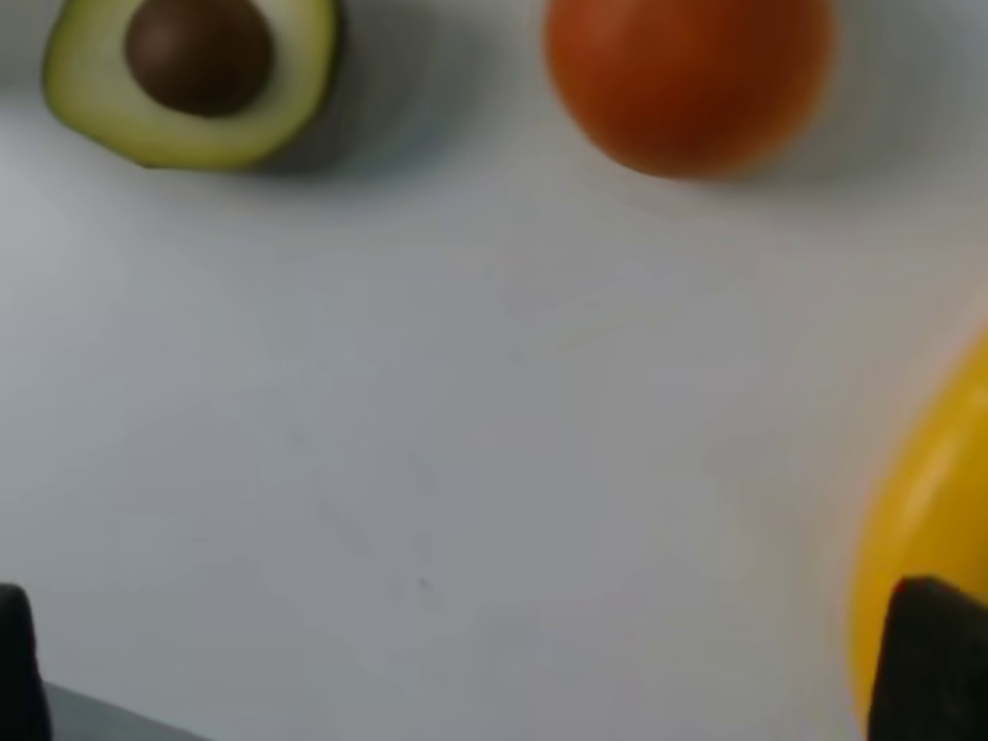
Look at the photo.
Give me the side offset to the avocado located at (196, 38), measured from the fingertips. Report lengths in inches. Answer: left 2
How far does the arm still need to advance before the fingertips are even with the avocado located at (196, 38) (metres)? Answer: 0.18
